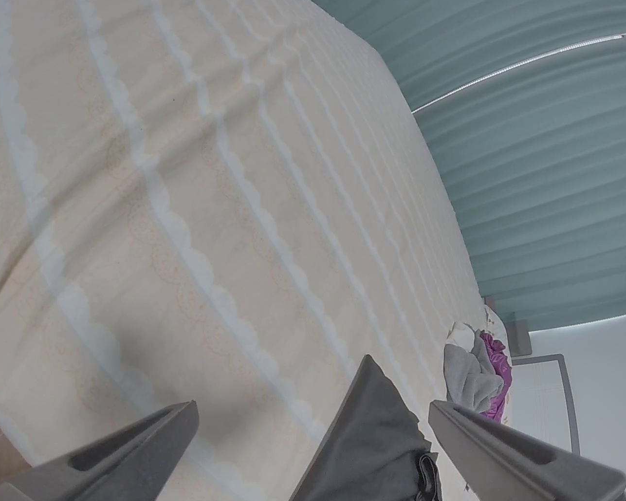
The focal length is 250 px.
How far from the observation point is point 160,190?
15.3cm

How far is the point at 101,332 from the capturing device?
104mm

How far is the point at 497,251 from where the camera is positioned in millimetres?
1406

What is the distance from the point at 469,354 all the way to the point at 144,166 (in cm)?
67.2

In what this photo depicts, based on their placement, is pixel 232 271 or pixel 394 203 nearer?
pixel 232 271

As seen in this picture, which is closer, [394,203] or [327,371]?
[327,371]

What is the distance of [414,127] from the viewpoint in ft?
3.330

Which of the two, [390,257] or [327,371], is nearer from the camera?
[327,371]

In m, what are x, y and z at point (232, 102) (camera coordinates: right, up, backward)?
(-0.077, 0.146, -0.225)

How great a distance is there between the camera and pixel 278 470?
0.480 feet

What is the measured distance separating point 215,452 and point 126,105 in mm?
245

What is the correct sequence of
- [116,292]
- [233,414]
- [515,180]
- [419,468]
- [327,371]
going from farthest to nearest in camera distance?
[515,180] → [419,468] → [327,371] → [233,414] → [116,292]

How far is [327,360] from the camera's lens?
0.224 m

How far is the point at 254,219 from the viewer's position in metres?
0.210

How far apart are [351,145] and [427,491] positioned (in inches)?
21.61

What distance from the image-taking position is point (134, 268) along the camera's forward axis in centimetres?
12.8

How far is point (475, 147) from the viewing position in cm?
126.3

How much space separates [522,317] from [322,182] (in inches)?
77.03

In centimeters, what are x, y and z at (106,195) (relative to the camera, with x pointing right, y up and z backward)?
(-12.2, 3.6, -12.5)

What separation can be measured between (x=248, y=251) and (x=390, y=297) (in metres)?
0.238

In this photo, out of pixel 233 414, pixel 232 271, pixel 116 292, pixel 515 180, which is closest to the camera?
pixel 116 292

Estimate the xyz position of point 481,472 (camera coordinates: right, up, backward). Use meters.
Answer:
(0.049, -0.061, -0.046)

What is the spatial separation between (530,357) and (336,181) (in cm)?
180.3
